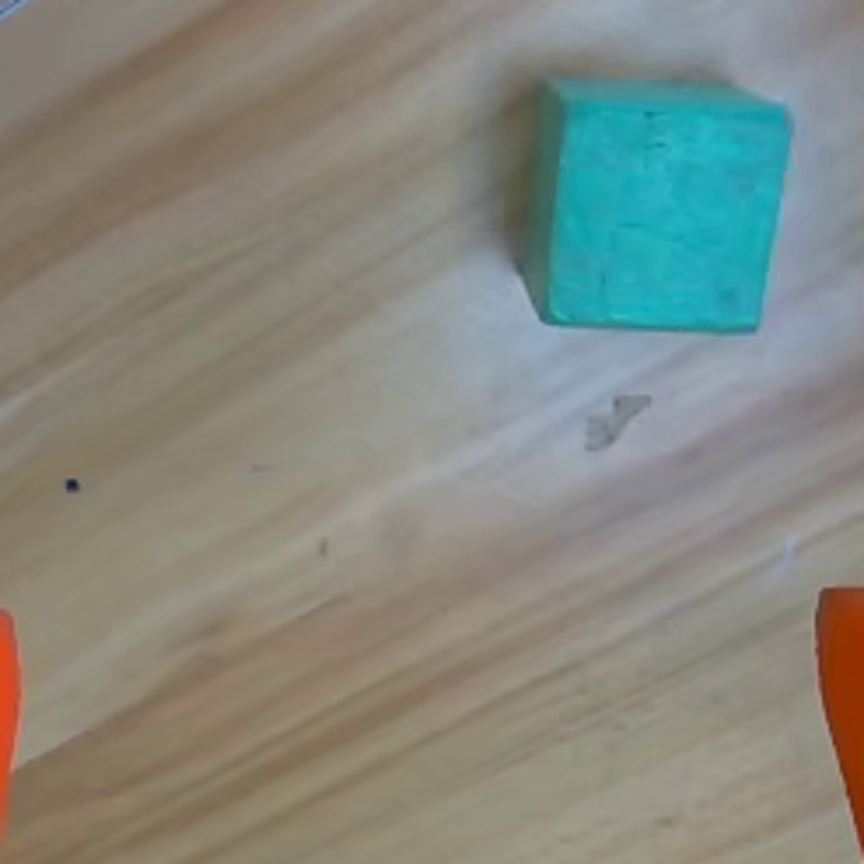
width (the teal-green cube) (mm) = 43
measured depth of the teal-green cube (mm) = 243
